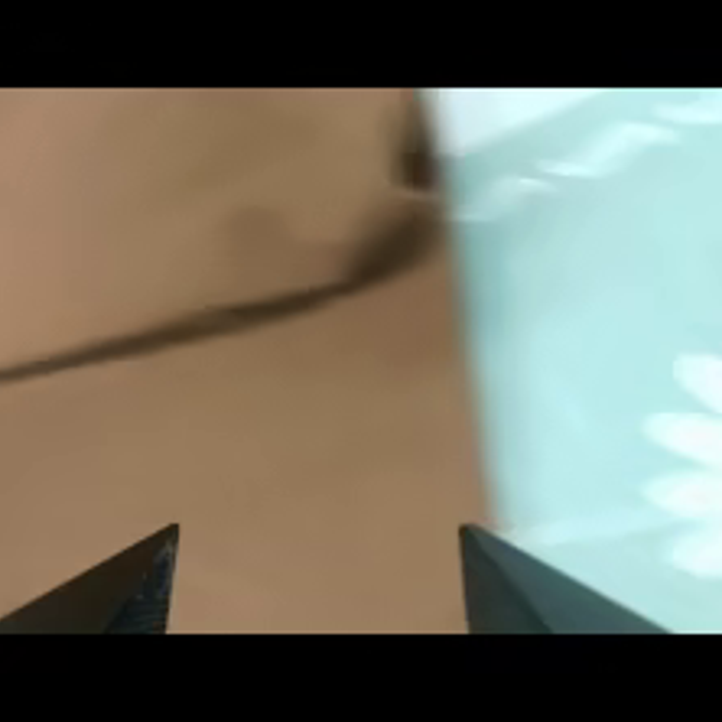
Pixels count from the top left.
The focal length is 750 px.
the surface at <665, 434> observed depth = 24.2 cm
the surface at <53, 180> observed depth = 35.0 cm
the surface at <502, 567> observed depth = 16.6 cm
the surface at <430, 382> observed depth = 27.9 cm
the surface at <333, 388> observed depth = 29.8 cm
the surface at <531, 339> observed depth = 25.9 cm
